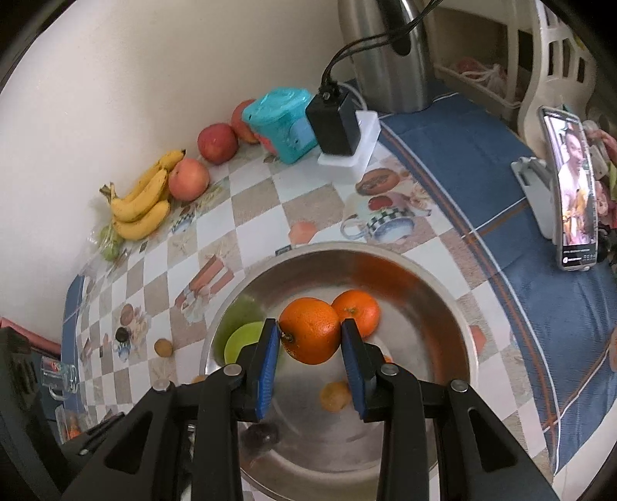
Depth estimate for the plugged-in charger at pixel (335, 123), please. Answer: Roughly 20.0 cm.
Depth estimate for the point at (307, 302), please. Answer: Roughly 12.6 cm.
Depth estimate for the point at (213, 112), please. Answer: Roughly 36.1 cm.
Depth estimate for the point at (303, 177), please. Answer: Roughly 29.2 cm.
